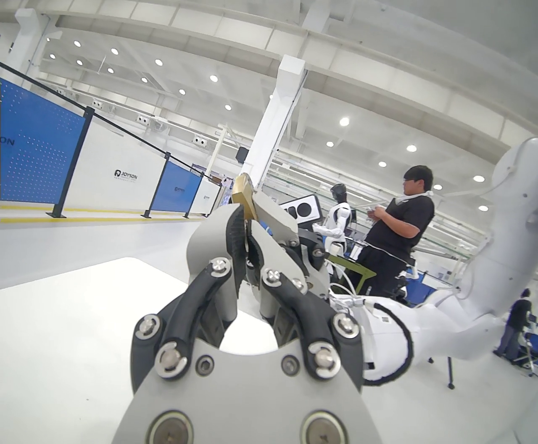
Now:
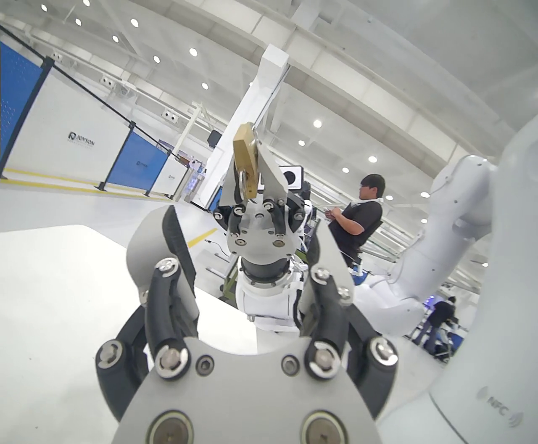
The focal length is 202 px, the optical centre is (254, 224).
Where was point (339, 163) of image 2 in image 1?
[374, 158]
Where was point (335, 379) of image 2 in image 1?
on the gripper
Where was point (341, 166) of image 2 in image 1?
[377, 161]
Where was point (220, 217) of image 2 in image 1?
moved
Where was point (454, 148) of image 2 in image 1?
[503, 123]
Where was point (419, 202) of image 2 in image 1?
[474, 187]
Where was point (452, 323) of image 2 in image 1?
[529, 322]
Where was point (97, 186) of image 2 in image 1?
[143, 215]
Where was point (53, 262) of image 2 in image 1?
[106, 298]
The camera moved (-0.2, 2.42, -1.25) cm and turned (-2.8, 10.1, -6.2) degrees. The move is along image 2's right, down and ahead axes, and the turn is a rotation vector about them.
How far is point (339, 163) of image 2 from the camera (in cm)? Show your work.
In image 1: (374, 158)
Lens distortion: small
Without the rotation = (374, 158) rotated by (2.8, -10.1, 6.2) degrees = (338, 164)
Shift in x = 338 - 339 = -1 px, too small to triangulate
Estimated depth ≈ 745.5 cm
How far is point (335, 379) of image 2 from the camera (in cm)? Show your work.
In image 1: it moves with the camera, so can't triangulate
Estimated depth ≈ 6.4 cm
